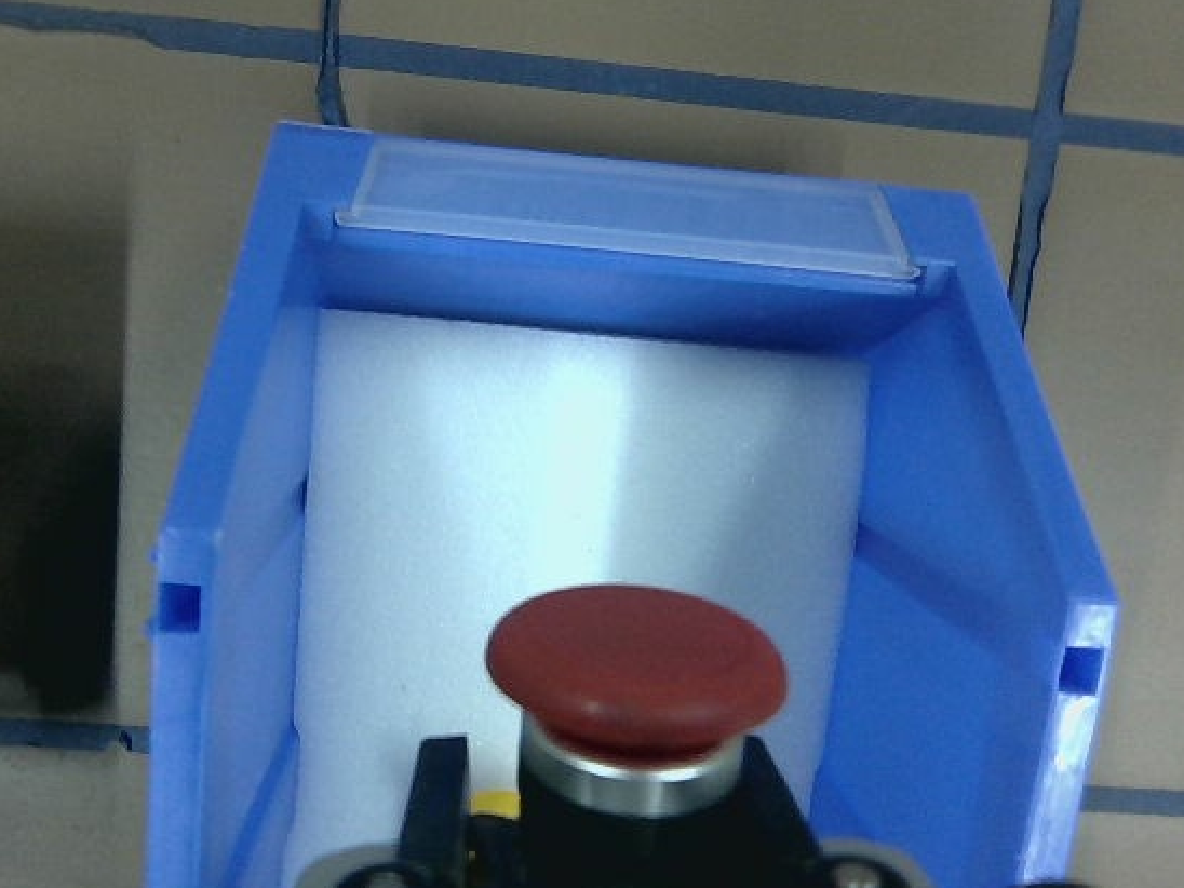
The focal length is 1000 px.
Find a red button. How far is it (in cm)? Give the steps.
Location: (629, 673)
Endpoints: (493, 674), (785, 674)
Size in pixels = 785 - 493 = 292 px
Actual size: about 4.0 cm
Distance = focal length * actual size / size in pixels = 1000 * 4.0 / 292 = 13.7 cm
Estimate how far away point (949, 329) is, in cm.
27.3
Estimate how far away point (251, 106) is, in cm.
32.3
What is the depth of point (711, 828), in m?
0.134
